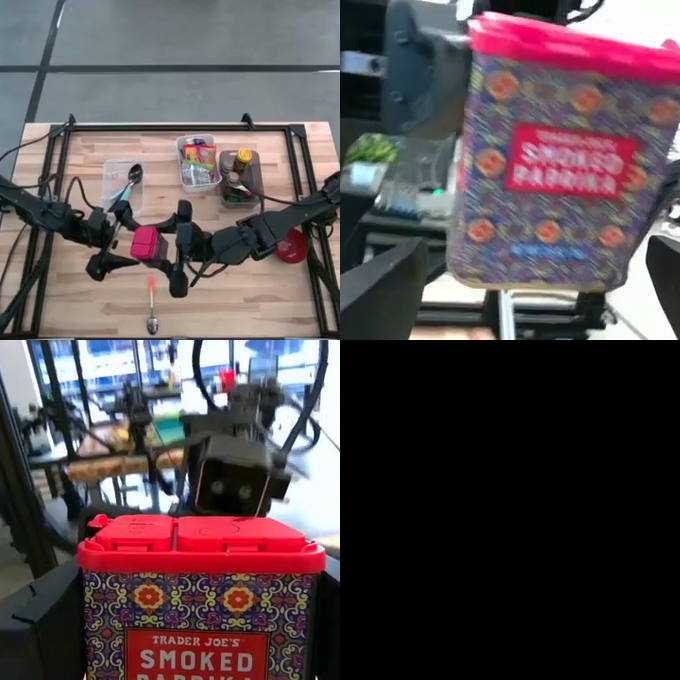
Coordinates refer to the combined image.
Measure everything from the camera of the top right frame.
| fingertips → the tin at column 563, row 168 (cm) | 2.9 |
